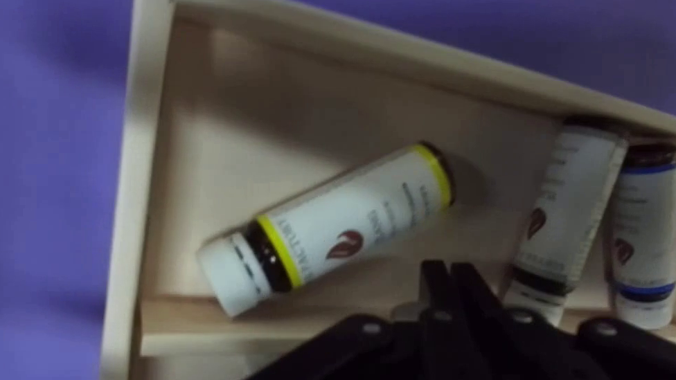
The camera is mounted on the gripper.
width of the yellow-banded vial at (355, 219): 0.025 meters
the yellow-banded vial at (355, 219) maximum length: 0.082 meters
the black-banded vial at (562, 209) distance from the blue-banded vial at (645, 230): 0.047 meters
